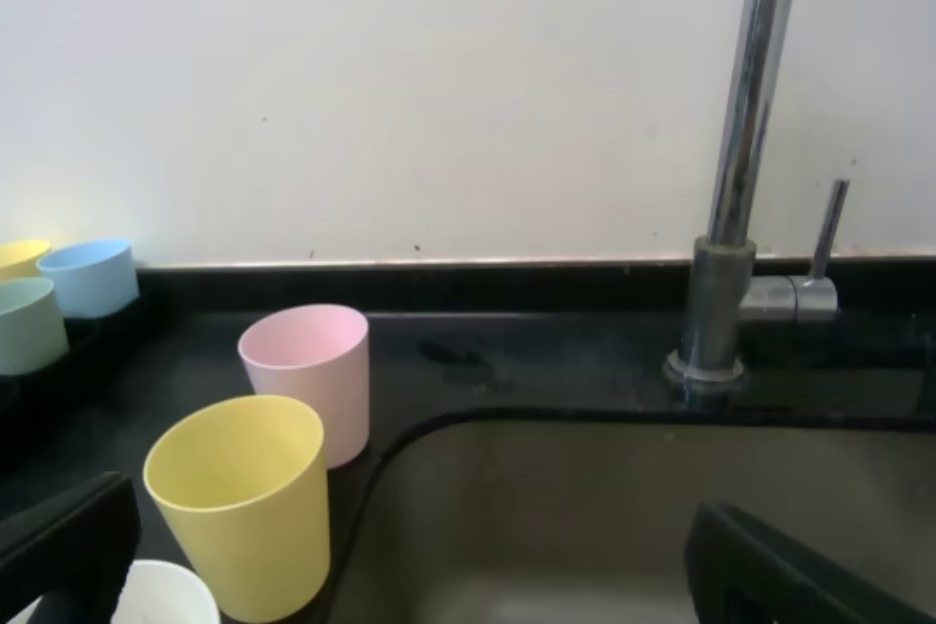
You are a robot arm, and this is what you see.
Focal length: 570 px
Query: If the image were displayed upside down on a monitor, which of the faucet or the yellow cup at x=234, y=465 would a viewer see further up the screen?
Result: The yellow cup
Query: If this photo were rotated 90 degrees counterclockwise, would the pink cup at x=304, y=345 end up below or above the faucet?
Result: Below
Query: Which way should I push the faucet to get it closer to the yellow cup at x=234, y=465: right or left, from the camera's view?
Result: Left
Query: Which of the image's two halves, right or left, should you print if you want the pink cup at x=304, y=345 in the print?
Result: Left
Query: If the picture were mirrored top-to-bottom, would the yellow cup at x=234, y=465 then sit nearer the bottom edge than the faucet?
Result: No
